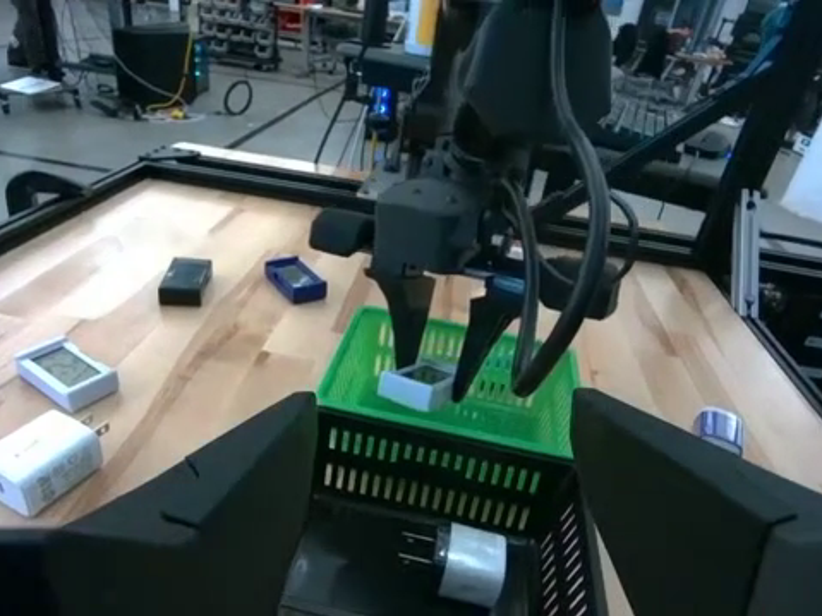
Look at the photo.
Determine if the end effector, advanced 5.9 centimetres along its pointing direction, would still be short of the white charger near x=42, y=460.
yes

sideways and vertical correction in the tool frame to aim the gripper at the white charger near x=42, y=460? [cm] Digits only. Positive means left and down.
+18.9, +10.8

